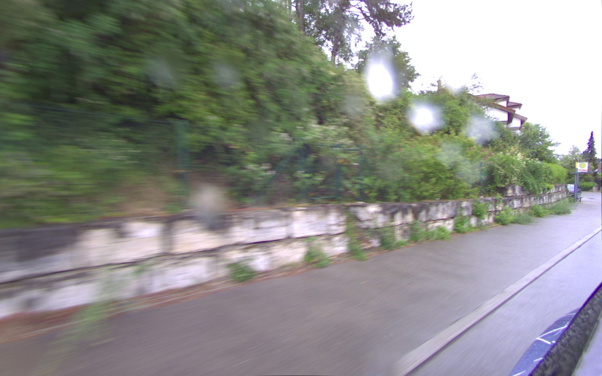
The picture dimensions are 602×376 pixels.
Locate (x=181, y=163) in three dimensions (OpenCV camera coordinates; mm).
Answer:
(-1936, -334, 5203)

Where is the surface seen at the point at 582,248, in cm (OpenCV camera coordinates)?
(704, 151, 767)

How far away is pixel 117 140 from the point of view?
14.5 feet

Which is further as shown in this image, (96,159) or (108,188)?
(108,188)

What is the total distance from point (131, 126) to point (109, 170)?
1.26 m

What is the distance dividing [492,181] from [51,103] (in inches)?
594

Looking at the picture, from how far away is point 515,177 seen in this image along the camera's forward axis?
13023 mm

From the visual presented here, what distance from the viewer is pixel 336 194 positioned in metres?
7.44

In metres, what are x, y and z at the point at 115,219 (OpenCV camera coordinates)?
(-2.07, 0.38, 3.55)

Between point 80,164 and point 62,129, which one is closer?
point 80,164

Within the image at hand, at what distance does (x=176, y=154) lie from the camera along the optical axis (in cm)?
522

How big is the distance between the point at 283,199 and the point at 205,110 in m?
2.25

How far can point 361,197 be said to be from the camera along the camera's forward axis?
790cm

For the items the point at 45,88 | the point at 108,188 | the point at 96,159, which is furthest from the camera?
the point at 45,88

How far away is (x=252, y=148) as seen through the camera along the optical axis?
6.29 meters

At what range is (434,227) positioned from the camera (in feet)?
27.1

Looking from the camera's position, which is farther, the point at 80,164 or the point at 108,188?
the point at 108,188

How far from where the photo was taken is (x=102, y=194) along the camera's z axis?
165 inches

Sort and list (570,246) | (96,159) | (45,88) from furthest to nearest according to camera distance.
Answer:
(570,246)
(45,88)
(96,159)

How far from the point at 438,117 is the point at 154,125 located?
53.6ft

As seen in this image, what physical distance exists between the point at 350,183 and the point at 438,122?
12.4m

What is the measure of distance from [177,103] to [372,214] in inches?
171

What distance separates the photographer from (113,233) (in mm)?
3510
